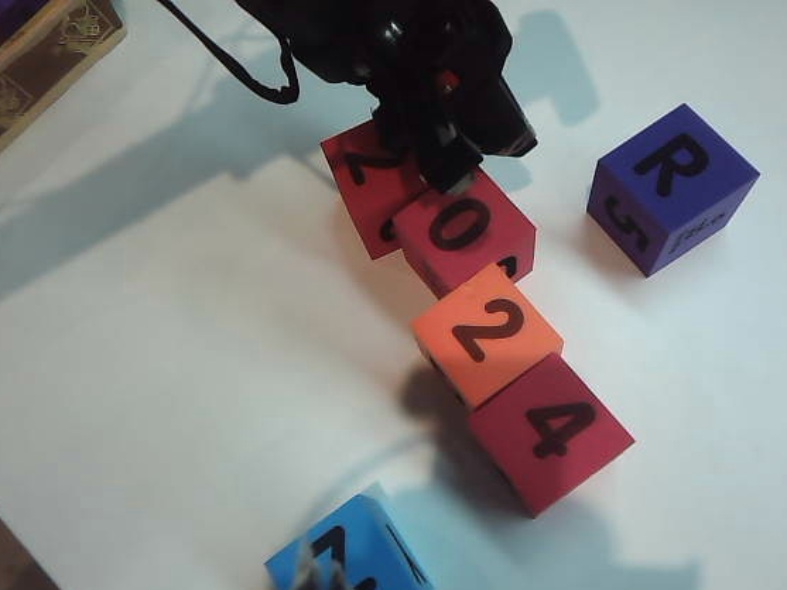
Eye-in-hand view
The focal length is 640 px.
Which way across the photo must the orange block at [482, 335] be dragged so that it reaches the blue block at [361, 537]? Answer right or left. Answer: Left.
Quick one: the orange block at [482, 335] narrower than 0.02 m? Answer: Nope.
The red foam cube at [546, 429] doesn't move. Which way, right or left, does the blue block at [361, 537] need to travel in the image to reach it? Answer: Right.
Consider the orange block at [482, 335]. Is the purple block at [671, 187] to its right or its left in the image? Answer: Right.
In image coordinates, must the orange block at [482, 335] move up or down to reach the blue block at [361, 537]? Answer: Down.
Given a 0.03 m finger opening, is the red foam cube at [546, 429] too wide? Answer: Yep.
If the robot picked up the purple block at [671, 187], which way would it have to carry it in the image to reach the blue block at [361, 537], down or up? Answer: Down.
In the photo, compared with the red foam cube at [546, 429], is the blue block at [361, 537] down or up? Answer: Down.
